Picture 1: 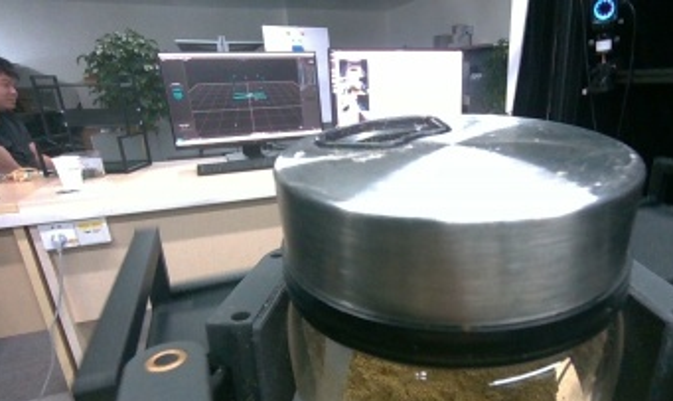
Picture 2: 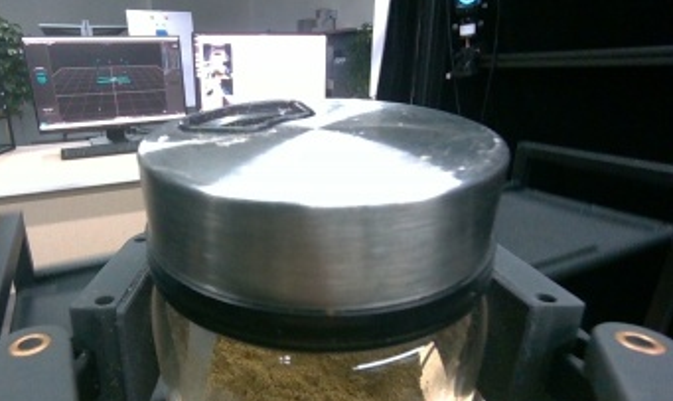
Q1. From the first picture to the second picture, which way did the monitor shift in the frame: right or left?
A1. left

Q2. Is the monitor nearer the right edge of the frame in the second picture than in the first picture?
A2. no

